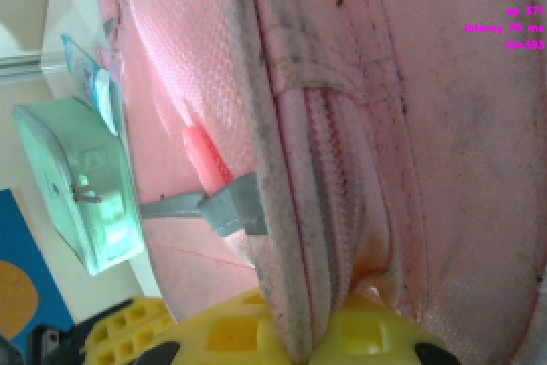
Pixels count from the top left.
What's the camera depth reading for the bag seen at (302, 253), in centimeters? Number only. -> 6.5
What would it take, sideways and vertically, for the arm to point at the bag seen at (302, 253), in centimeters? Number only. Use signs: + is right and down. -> +0.1, -3.0
